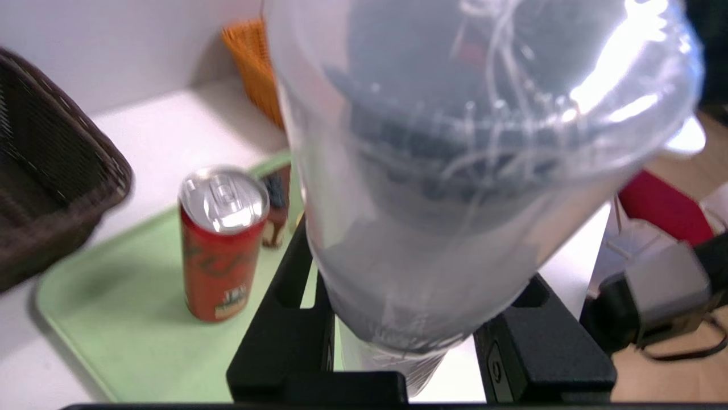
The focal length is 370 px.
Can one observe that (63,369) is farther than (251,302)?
No

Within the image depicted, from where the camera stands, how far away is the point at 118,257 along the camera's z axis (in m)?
0.334

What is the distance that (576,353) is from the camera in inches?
3.80

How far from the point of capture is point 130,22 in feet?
1.268

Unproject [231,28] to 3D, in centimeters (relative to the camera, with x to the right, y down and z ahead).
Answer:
(-17.5, -23.8, 48.3)

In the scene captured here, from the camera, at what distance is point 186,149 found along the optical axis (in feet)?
1.452

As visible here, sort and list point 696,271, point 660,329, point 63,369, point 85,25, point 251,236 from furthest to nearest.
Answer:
point 660,329 > point 696,271 > point 85,25 > point 63,369 > point 251,236

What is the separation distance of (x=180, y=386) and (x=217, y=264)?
0.392ft

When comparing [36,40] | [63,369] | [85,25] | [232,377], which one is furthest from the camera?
[85,25]

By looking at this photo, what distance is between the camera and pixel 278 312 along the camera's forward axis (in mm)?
108

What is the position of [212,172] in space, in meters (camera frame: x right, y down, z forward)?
(-0.102, -0.024, 0.247)

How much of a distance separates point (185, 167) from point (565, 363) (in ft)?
1.416

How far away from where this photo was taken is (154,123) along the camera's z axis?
1.482ft

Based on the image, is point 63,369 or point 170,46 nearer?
point 63,369

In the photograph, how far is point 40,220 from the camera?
12.82 inches

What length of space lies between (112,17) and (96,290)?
272 mm

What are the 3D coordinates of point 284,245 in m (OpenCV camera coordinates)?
(-0.087, 0.042, 0.403)

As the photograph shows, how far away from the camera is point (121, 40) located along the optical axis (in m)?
0.393

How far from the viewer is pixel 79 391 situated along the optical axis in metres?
0.269

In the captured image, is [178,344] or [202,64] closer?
[178,344]

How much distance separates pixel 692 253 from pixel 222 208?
1.780ft

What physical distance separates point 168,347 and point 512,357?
30.0cm

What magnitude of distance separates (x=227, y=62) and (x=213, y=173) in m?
0.349
